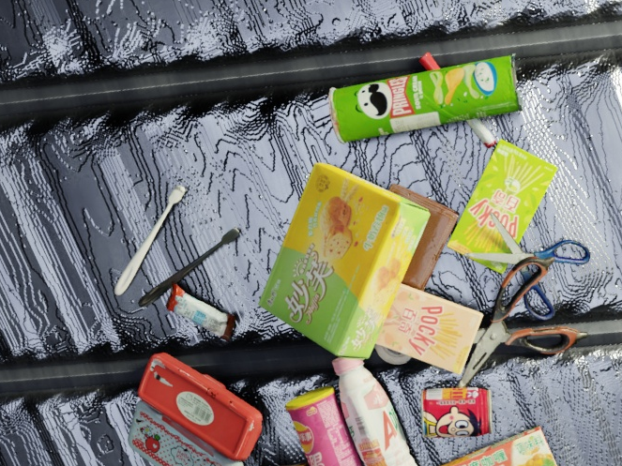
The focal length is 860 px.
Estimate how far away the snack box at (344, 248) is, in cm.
110.0
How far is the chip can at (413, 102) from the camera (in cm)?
108.0
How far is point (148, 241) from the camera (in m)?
1.173
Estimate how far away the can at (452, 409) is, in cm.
115.9
